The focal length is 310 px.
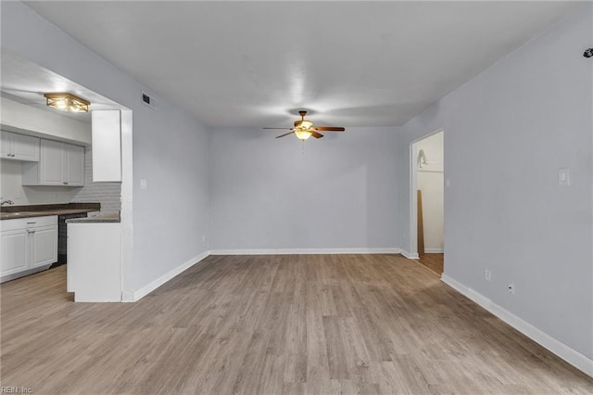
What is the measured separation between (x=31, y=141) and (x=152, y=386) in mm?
5159

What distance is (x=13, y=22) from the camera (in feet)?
7.09

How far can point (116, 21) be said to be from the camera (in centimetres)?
243

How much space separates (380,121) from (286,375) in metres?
4.90

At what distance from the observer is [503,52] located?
9.80 feet

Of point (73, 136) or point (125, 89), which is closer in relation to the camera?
point (125, 89)

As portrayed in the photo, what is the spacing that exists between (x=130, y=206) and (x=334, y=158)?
4006mm

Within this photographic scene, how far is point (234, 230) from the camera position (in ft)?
21.2

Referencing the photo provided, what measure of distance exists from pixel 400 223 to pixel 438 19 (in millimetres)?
4557

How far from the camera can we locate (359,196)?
6461mm

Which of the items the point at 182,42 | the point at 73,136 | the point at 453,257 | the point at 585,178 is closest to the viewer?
the point at 585,178

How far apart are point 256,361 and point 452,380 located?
137cm

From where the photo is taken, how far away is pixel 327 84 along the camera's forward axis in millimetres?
3834

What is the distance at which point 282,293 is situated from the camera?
156 inches

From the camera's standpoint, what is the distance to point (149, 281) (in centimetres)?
408

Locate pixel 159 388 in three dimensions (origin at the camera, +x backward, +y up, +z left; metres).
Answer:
(-2.03, -1.23, 0.88)

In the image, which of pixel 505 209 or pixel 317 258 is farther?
pixel 317 258

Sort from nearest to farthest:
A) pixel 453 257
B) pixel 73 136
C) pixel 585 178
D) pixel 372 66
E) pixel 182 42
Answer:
pixel 585 178
pixel 182 42
pixel 372 66
pixel 453 257
pixel 73 136

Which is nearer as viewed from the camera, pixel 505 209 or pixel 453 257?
pixel 505 209

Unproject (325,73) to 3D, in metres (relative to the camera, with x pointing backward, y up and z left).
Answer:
(-3.47, 1.37, -0.32)

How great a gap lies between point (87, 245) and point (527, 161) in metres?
4.69

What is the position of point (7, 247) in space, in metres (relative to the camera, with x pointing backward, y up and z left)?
(-4.44, -0.70, 4.07)

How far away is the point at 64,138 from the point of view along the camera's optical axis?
5.38 metres
